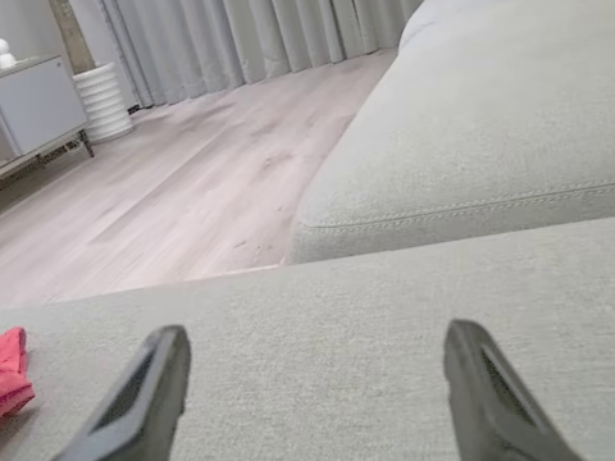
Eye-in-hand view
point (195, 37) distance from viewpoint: 3.819 m
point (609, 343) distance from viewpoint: 0.260 m
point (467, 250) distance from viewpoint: 0.399 m
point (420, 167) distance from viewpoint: 0.626 m
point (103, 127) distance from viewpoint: 3.317 m
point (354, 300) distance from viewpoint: 0.362 m
